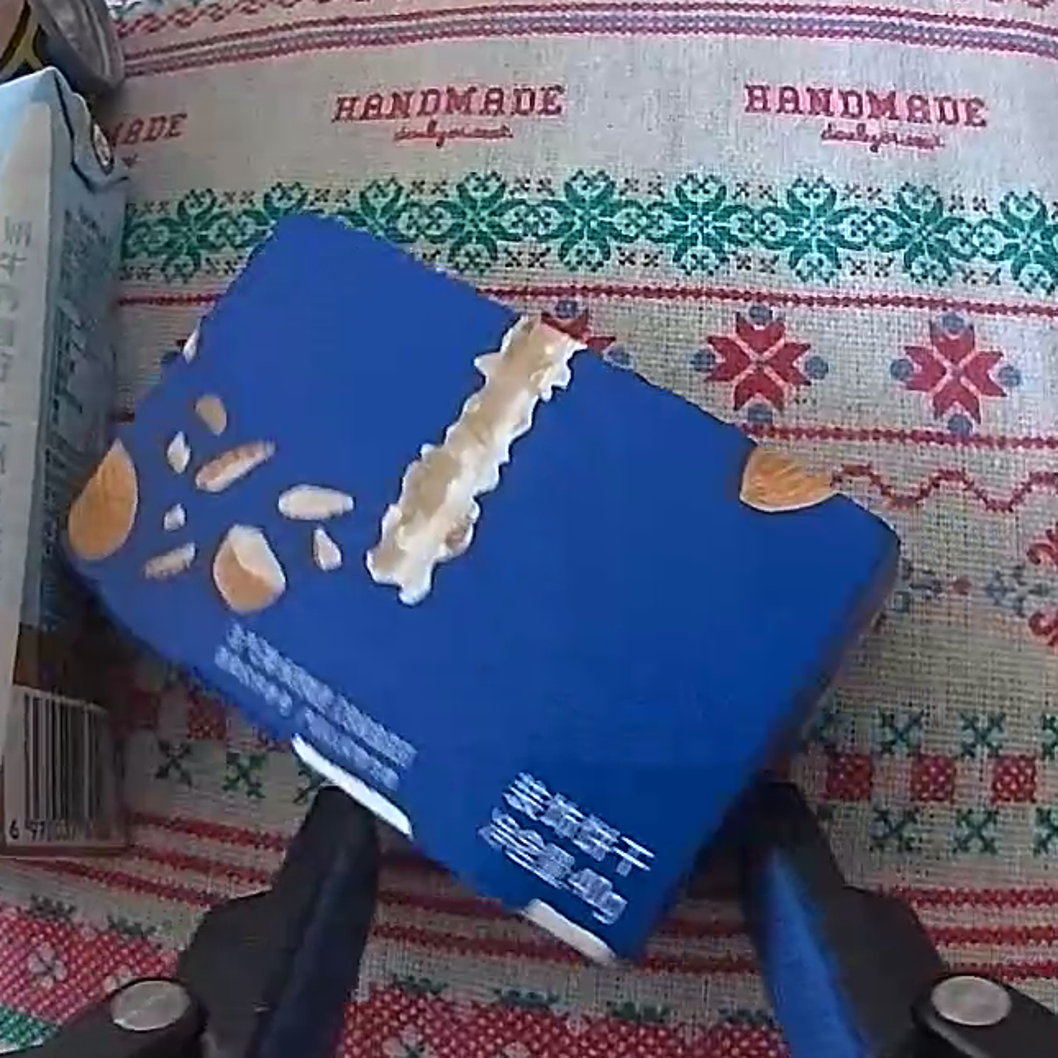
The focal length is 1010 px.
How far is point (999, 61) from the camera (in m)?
0.148
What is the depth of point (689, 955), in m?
0.120
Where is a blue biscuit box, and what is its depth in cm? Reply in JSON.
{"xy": [491, 583], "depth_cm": 11.0}
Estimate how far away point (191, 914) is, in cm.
12.9
